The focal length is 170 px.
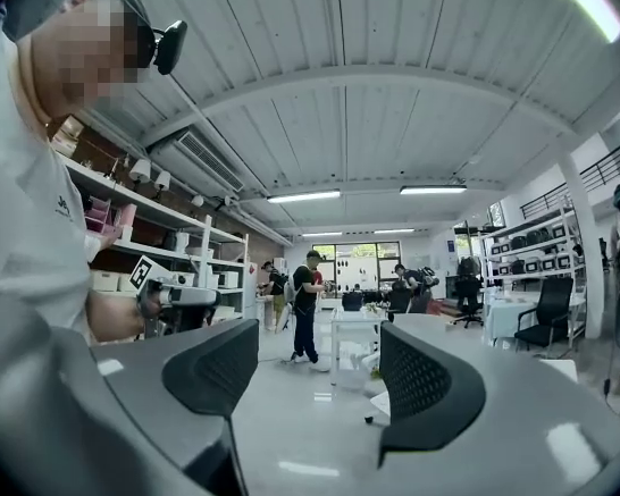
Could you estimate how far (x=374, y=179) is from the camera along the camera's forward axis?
2.805m

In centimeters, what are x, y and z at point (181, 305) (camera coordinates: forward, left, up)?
(23.8, 21.1, -9.7)

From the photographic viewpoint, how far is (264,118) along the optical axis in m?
1.610

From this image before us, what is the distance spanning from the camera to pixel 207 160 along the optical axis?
6.239ft

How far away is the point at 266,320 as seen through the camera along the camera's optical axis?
158.37 inches

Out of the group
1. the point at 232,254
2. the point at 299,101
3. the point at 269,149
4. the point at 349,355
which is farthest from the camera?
the point at 232,254

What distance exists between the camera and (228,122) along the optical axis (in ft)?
5.271

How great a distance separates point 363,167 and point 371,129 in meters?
0.794

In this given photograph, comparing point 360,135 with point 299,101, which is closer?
point 299,101

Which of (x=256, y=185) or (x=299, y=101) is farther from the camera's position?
(x=256, y=185)

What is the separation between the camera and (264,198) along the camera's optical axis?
3.197 meters

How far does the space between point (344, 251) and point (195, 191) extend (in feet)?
14.400

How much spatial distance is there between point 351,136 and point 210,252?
2524mm

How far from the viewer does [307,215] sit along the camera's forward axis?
4634 millimetres

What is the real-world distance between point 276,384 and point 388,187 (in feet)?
11.040

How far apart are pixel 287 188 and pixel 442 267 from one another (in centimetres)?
559.0

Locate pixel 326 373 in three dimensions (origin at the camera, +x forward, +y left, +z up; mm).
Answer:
(1943, -199, -1640)

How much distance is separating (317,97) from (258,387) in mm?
3198

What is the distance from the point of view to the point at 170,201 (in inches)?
85.02

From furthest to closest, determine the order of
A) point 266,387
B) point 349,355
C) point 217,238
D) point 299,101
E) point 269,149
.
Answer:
1. point 217,238
2. point 349,355
3. point 269,149
4. point 266,387
5. point 299,101

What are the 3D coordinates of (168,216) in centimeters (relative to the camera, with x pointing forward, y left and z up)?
(161.1, 160.9, 33.9)

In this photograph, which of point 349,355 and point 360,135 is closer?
point 360,135

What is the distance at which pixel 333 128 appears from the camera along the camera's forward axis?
1768 millimetres
